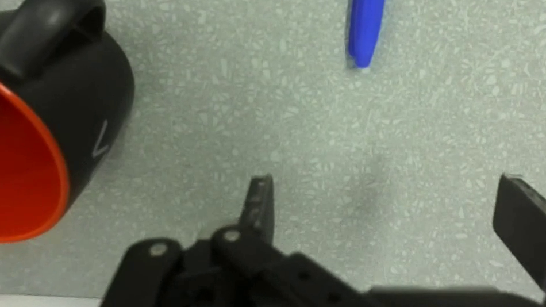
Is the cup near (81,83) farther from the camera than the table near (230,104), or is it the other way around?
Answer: The table.
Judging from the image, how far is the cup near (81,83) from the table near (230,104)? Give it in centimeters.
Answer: 8.2 centimeters.
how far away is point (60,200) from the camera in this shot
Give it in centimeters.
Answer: 17.8 centimeters.
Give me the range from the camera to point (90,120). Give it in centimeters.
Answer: 18.0 centimeters.
